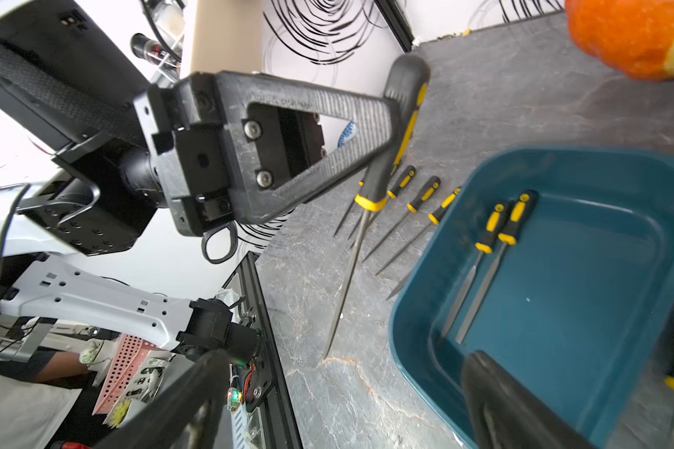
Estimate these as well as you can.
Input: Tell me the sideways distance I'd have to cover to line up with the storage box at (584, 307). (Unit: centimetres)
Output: 20.3 centimeters right
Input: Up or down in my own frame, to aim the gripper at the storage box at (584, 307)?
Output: down
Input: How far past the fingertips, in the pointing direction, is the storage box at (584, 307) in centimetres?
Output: approx. 10.5 centimeters
